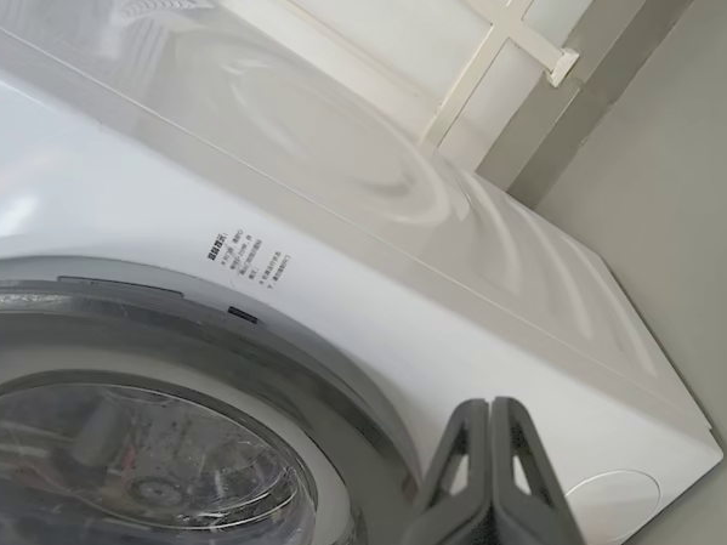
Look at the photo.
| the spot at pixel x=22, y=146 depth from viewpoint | 39 cm |
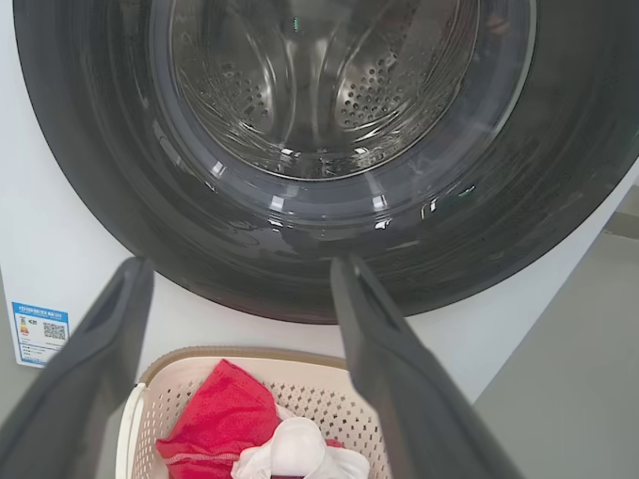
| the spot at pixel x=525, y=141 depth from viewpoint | 41 cm |
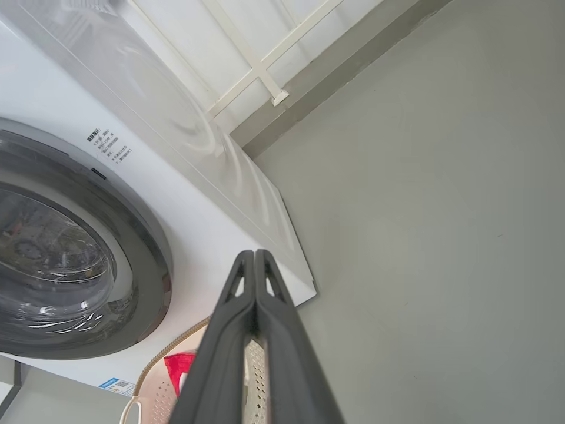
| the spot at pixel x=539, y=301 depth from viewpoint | 40 cm |
